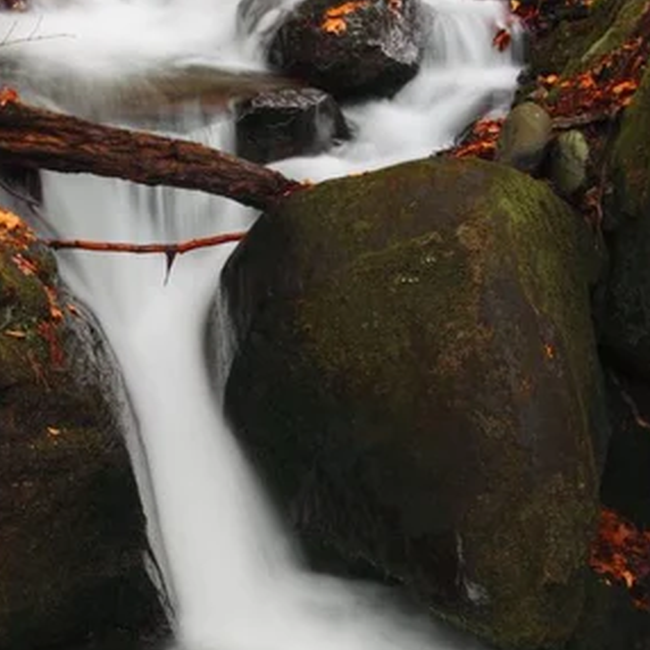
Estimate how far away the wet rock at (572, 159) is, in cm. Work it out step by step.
Opposite edges: (570, 129), (570, 197)
Real size ≈ 36.0 cm
Size in the image = 197 - 129 = 68 px
Focal length ≈ 1020 px
Depth = focal length × real size / size in the image = 1020 × 36.0 / 68 = 540.0 cm
